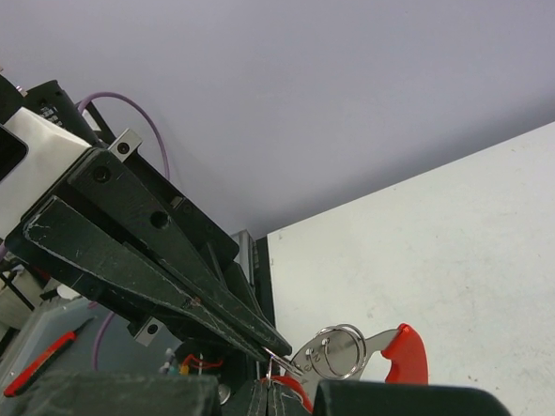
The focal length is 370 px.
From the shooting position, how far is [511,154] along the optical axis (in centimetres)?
63.5

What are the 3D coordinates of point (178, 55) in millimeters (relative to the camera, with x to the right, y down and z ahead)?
(-164, -254, 611)

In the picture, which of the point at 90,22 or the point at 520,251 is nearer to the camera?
the point at 520,251

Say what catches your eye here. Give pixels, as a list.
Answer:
- red band (295, 385)
- red pliers (406, 353)
- split ring (337, 348)

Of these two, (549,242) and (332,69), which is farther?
(332,69)

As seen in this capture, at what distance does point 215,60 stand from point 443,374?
0.559 meters

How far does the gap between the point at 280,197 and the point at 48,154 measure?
2.051ft

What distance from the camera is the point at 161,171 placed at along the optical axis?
71.9 cm

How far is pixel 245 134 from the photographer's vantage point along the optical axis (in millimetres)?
696

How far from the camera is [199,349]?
20.80 inches

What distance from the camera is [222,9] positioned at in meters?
0.581

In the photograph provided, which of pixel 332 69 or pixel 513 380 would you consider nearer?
pixel 513 380

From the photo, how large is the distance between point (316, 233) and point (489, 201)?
11.15 inches

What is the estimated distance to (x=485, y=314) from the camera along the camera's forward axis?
431mm

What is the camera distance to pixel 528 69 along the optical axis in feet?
2.232

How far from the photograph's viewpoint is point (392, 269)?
0.541 metres

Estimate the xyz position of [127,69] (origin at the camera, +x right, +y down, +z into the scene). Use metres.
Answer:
(-0.253, -0.232, 0.613)

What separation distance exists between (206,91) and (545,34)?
1.963 ft
